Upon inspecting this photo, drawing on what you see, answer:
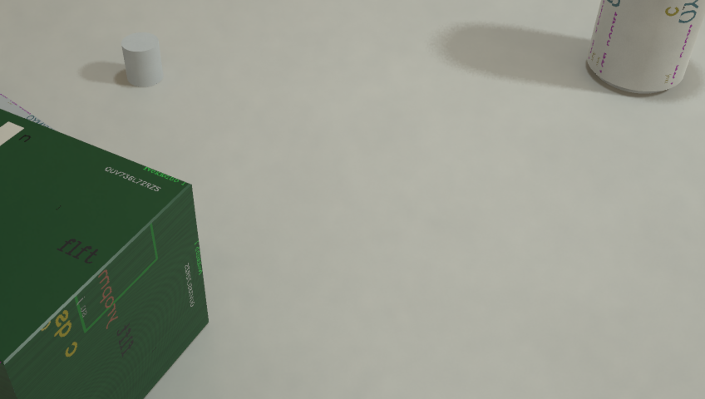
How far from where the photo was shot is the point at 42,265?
33.6cm

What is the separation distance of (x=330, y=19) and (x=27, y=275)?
0.40m

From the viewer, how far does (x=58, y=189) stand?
1.215ft

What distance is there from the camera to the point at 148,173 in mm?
380

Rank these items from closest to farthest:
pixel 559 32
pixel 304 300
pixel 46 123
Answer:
pixel 304 300 < pixel 46 123 < pixel 559 32

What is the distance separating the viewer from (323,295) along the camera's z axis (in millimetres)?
457

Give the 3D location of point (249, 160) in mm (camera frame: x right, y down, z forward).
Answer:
(-65, -25, 540)

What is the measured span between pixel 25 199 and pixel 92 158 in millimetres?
36

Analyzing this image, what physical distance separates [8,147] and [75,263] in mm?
87

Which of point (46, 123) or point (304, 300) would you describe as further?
point (46, 123)

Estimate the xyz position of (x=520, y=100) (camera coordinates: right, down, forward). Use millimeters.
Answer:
(119, -70, 599)

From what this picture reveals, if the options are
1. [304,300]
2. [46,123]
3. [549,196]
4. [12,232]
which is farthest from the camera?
[46,123]

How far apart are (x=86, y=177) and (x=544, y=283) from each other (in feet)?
0.82

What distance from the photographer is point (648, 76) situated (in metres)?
0.59

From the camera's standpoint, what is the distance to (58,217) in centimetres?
35.7

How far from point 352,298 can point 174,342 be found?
0.322ft

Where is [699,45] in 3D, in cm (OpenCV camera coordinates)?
(27.2, -12.1, 66.3)

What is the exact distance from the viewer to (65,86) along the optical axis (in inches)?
23.39

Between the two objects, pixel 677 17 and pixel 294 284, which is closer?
pixel 294 284

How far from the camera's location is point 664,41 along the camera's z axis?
57.4 cm

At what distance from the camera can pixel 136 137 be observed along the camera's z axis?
554 millimetres

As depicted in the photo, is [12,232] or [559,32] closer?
[12,232]

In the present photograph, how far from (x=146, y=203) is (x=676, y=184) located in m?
0.34
